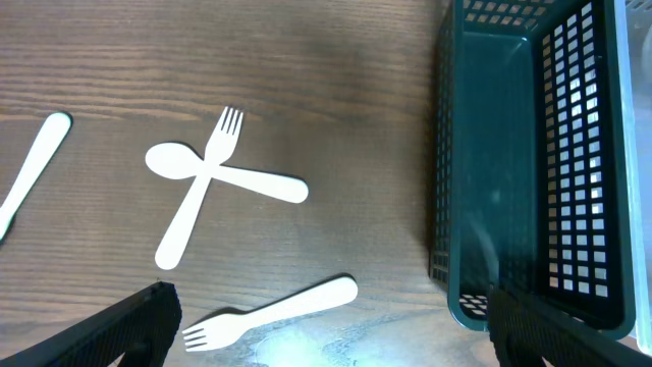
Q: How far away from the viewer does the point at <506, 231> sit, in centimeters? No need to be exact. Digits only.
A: 32
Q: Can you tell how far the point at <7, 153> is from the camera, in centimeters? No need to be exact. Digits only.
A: 32
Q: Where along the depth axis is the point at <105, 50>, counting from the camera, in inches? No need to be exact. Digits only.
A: 13
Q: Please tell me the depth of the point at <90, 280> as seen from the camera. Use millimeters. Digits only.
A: 299
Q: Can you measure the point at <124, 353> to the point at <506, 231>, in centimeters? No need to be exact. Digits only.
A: 32
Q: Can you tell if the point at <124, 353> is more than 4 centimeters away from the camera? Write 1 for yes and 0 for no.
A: 1
